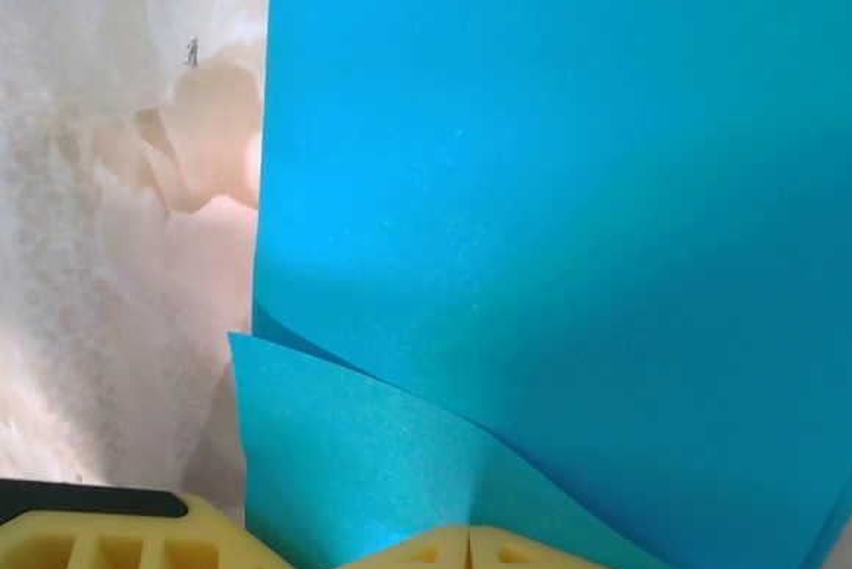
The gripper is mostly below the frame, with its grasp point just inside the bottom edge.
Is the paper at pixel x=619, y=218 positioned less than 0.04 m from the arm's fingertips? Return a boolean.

false

